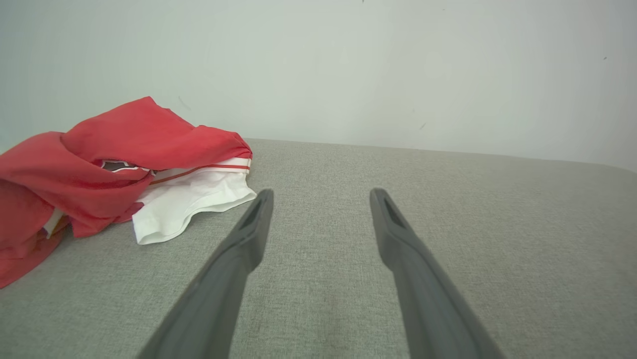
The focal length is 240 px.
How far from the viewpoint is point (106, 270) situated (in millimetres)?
207

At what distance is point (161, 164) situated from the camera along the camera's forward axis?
25.2 centimetres

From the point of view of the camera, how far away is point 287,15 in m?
0.50

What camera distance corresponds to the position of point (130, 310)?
182 mm

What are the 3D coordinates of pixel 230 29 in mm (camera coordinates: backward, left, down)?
(-515, 194, -349)

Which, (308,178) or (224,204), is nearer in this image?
(224,204)

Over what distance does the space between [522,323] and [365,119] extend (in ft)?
1.67

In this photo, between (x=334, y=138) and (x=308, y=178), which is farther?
(x=334, y=138)

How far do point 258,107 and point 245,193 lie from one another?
0.39m

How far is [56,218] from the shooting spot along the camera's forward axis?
21.3 centimetres

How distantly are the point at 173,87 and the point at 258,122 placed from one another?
8.61 inches

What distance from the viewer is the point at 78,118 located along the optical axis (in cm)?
63.1

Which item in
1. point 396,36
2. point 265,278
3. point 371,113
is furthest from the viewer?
point 371,113

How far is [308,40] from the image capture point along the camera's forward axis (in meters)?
0.52

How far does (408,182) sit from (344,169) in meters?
0.09

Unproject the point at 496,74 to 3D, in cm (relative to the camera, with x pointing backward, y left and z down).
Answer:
(-53.7, -40.1, -26.3)

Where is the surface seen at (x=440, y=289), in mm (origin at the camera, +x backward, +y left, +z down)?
(-65, -32, 27)

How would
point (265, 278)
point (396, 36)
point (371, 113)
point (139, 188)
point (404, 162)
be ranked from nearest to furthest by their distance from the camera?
point (265, 278) → point (139, 188) → point (404, 162) → point (396, 36) → point (371, 113)

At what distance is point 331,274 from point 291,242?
52mm

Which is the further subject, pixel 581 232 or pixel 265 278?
pixel 581 232

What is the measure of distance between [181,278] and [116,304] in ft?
0.17

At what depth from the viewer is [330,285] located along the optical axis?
205mm

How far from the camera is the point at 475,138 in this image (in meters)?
0.62
